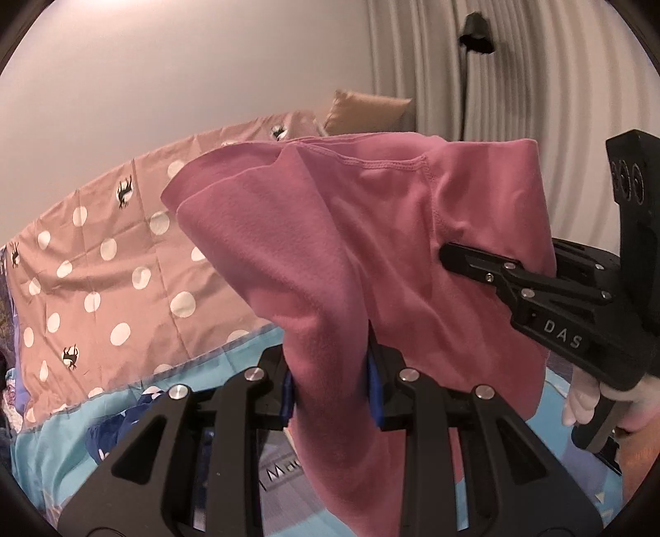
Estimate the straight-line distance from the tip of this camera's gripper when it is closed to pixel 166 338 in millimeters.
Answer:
526

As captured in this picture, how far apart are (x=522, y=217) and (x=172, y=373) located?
61.5 cm

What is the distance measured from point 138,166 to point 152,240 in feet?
0.927

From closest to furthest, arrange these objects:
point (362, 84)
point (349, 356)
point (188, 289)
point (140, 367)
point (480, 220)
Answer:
point (349, 356) → point (480, 220) → point (140, 367) → point (188, 289) → point (362, 84)

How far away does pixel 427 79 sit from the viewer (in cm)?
88.0

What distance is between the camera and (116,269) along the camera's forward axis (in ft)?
1.835

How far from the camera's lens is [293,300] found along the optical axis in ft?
0.287

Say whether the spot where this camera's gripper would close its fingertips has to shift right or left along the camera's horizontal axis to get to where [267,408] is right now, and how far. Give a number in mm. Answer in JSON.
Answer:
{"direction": "left", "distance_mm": 19}

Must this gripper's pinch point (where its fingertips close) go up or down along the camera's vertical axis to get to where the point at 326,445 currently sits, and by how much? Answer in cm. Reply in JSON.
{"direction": "down", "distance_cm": 4.5}

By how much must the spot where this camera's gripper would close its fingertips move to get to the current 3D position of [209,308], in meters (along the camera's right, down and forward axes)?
(-0.297, 0.079, 0.435)

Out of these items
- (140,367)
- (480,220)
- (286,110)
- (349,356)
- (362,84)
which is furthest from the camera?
(362,84)

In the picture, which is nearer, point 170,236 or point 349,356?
point 349,356

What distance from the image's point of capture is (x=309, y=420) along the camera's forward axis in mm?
86

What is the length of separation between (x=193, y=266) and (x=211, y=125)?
55.5 centimetres

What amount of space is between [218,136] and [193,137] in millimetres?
93

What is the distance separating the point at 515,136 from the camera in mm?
687

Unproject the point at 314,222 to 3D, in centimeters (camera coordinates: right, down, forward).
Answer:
(-0.7, -1.6, 10.4)

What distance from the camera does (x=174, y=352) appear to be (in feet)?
1.507

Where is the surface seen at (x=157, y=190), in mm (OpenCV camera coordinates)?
(-567, -235, 666)

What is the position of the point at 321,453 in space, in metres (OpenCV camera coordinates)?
(-0.004, 0.087, 0.091)

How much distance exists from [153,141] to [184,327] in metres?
0.690

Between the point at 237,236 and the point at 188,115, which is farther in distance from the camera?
the point at 188,115

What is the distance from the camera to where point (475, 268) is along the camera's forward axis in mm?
125

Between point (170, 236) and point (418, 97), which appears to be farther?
point (418, 97)

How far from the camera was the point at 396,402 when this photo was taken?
69 mm

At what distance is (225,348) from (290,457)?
0.307m

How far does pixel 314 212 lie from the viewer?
10.8 cm
